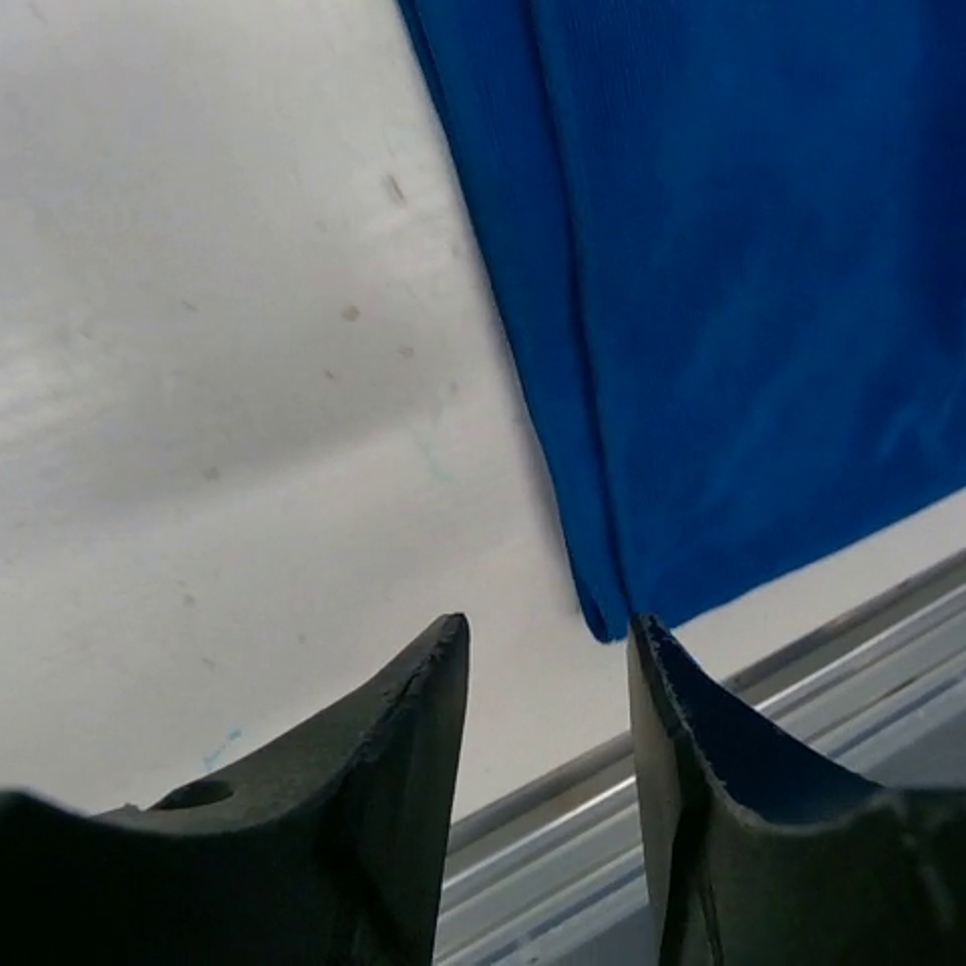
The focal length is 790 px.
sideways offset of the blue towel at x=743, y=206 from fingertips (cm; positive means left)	-4.6
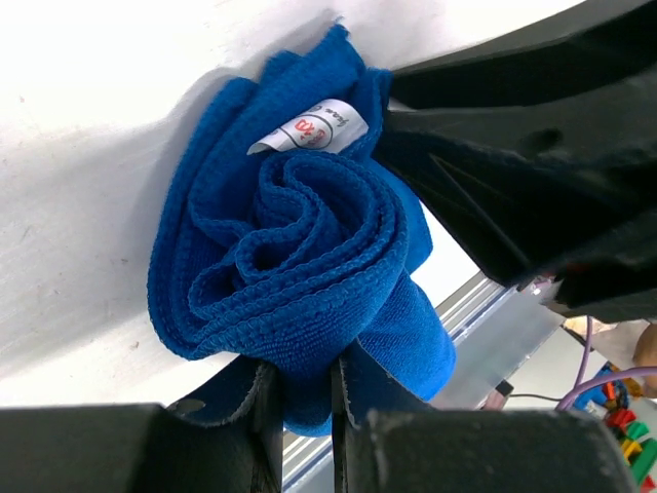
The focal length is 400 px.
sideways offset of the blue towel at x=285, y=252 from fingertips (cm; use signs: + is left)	0.5
